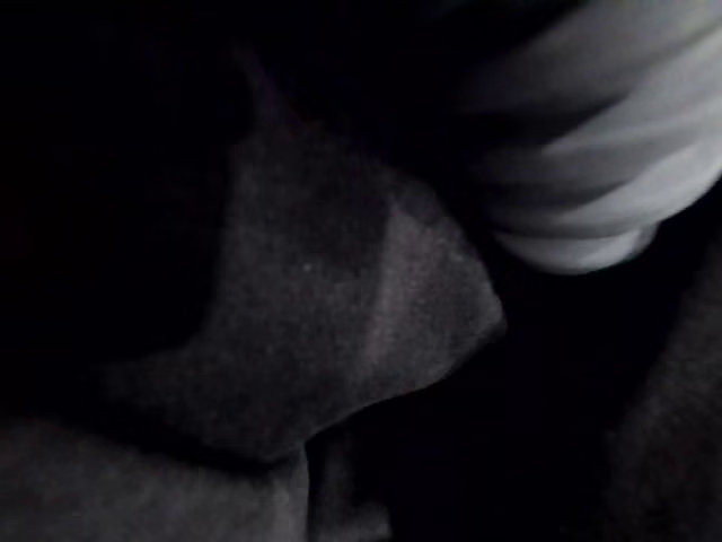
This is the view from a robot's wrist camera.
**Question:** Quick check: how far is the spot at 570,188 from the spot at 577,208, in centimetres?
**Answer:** Approx. 0.8 centimetres

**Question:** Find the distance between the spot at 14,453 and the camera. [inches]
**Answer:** Approx. 2.9 inches

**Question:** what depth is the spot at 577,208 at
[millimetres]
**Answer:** Approx. 60 millimetres

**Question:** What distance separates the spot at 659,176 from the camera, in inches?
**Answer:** Approx. 2.0 inches

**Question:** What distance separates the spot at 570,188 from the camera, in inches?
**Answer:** Approx. 2.1 inches

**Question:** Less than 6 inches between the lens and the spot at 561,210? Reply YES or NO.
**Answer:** YES

